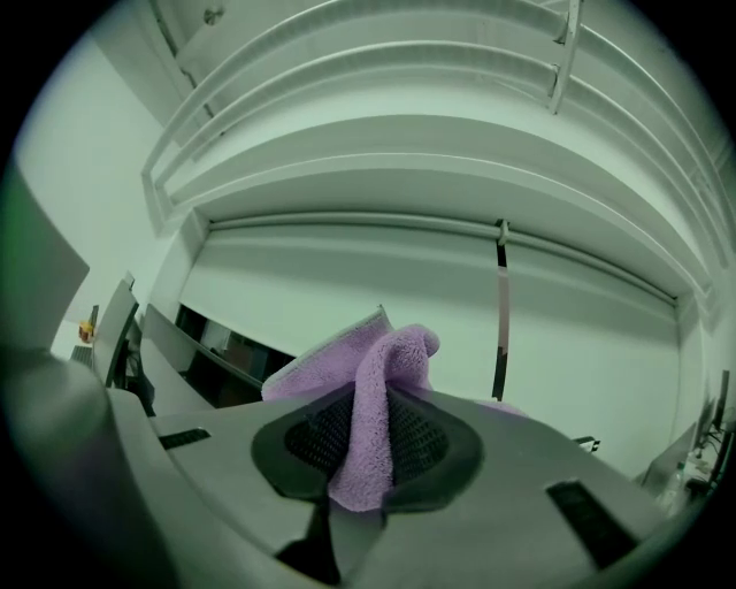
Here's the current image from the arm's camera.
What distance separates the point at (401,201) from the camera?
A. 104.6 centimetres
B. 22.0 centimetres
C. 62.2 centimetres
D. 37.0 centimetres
C

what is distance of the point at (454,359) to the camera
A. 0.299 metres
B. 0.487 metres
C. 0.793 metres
B

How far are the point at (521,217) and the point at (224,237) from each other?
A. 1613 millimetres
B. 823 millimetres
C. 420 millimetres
A

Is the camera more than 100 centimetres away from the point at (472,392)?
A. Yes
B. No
B

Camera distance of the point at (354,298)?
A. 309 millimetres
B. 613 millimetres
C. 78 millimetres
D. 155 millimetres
B

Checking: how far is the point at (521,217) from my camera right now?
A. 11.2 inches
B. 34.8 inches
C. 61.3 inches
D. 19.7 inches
D

